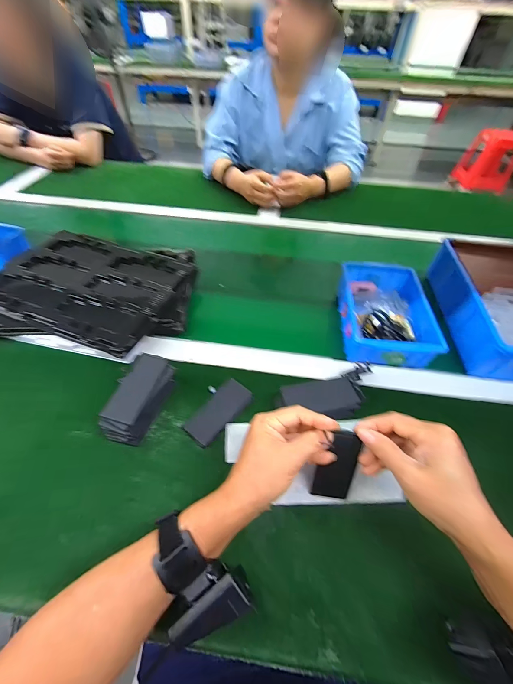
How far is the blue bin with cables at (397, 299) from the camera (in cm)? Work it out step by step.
Opposite edges: (342, 342), (446, 342)
Physical span ≈ 18.3 cm
Apparent span = 446 - 342 = 104 px
Focal length ≈ 280 px
Distance = focal length · physical span / apparent span = 280 · 18.3 / 104 = 49.3 cm
